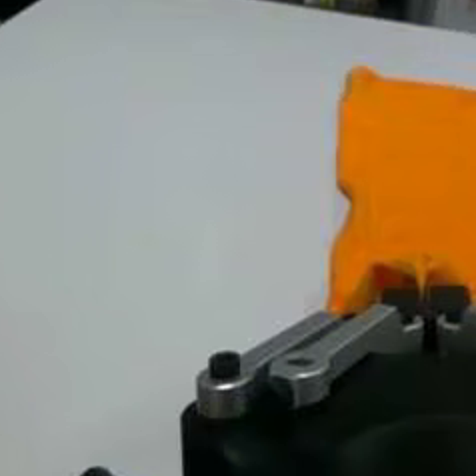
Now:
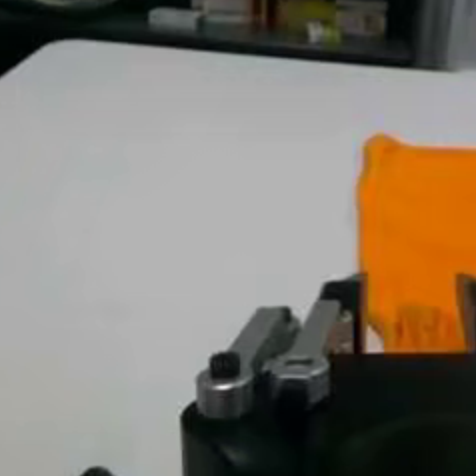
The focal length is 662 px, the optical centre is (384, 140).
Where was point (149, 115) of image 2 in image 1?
[168, 38]
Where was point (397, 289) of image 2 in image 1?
[364, 172]
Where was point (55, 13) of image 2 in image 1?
out of view
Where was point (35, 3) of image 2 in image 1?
out of view
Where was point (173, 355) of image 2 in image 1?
[193, 198]
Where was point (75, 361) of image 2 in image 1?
[121, 196]
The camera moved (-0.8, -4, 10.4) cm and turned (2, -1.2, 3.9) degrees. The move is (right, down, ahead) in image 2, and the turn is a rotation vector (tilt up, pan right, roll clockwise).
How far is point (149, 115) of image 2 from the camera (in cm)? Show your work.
In image 1: (168, 38)
Lens distortion: small
Without the rotation = (168, 38) rotated by (-2, 1.2, -3.9) degrees = (179, 76)
Parallax in y = 76 − 115 = -39 px
Pixels from centre = 76 − 140 = -64 px
Depth = (focal length × move down − pixels from centre × move ahead) / parallax = (662 × (-4) − (-64) × 10.4) / (-39) = (-2648 − (-665.6)) / (-39) = -1982.4 / (-39) = 50.8 cm
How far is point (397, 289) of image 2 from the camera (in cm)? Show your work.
In image 1: (364, 172)
Lens distortion: small
Without the rotation = (364, 172) rotated by (-2, 1.2, -3.9) degrees = (381, 196)
Parallax in y = 196 − 289 = -93 px
Pixels from centre = 196 − 140 = 56 px
Depth = (focal length × move down − pixels from centre × move ahead) / parallax = (662 × (-4) − 56 × 10.4) / (-93) = (-2648 − 582.4) / (-93) = -3230.4 / (-93) = 34.7 cm
